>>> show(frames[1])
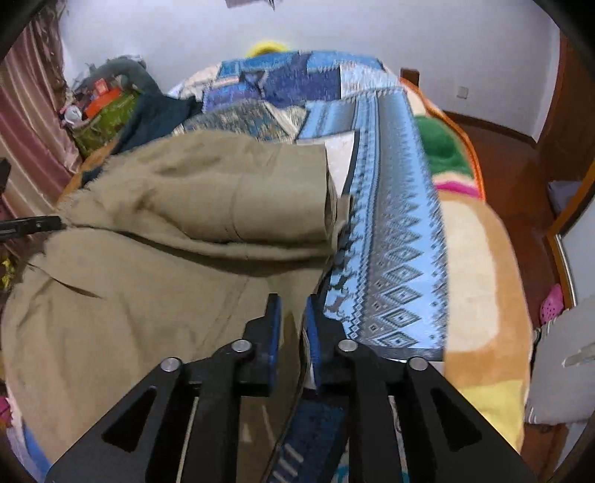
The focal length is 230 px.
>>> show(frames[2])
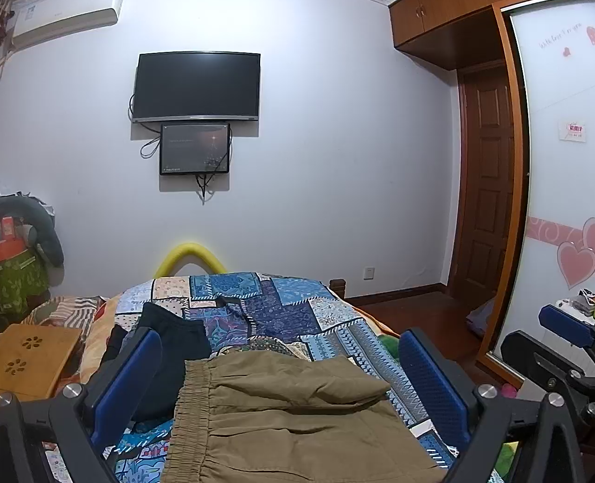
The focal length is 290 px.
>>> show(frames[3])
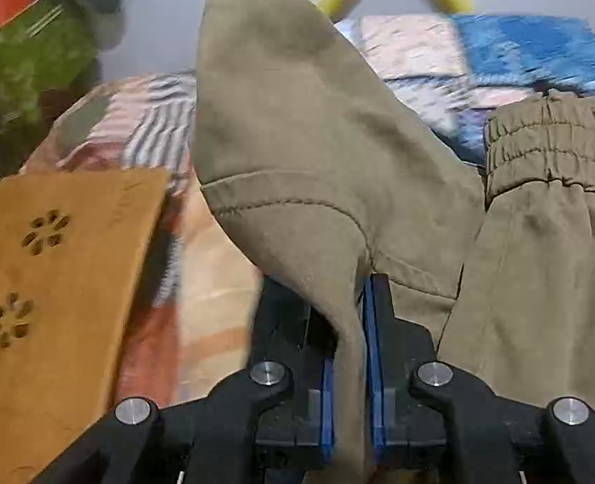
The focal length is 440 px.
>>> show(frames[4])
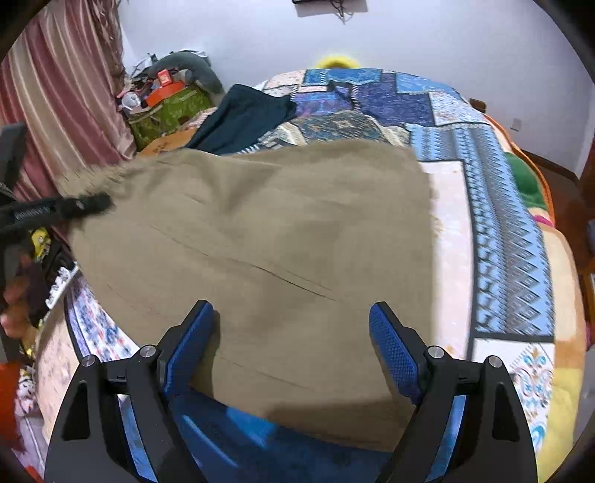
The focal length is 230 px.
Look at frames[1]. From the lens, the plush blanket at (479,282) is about 11.3 centimeters away.
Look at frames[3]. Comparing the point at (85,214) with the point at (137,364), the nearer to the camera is the point at (137,364).
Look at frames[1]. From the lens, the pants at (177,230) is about 17.3 centimeters away.
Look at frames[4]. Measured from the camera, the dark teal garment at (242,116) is 45.7 centimeters away.
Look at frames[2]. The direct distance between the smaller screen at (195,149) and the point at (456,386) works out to 156.1 centimeters.
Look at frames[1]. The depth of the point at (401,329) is 11.7 centimeters.
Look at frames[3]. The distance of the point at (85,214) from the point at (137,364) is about 21.8 centimeters.
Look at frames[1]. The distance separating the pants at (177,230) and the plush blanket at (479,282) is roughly 22.8 centimeters.
